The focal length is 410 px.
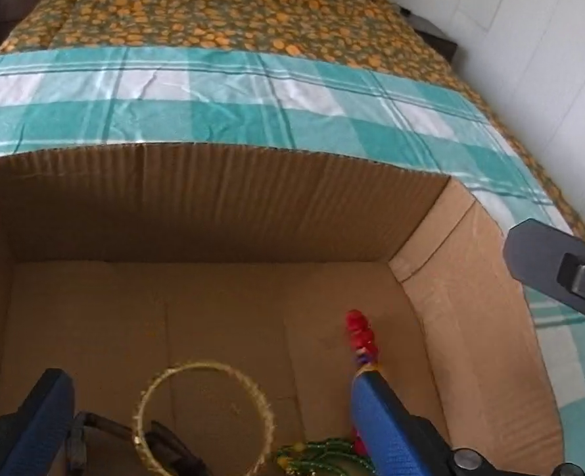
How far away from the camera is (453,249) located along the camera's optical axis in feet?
0.837

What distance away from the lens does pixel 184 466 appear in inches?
6.56

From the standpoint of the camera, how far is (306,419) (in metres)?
0.210

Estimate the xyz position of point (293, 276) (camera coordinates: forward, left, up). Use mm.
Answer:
(274, -1, -26)

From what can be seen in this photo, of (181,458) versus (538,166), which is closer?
(181,458)

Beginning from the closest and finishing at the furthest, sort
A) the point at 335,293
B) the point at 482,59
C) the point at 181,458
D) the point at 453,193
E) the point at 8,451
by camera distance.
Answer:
the point at 8,451
the point at 181,458
the point at 453,193
the point at 335,293
the point at 482,59

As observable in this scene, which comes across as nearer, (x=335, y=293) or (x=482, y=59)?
(x=335, y=293)

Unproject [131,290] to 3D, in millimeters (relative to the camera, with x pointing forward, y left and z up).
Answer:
(230, 96, -32)

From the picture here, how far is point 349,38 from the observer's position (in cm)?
150.0

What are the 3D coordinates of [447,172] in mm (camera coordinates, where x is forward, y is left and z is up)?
(437, -179, 75)

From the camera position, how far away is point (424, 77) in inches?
56.10

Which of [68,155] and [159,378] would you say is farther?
[159,378]

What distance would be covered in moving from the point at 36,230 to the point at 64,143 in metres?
0.143

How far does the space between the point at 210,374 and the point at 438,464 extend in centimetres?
15.8

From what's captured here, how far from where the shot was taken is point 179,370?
200 millimetres

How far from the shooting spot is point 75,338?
0.199 meters

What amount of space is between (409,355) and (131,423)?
0.179 metres

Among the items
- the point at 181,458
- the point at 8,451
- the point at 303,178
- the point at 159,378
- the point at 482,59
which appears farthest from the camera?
the point at 482,59

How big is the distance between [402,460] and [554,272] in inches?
2.74

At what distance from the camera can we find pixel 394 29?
5.647 ft

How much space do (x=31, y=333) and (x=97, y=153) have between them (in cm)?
11.2

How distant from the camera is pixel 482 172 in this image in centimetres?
46.5
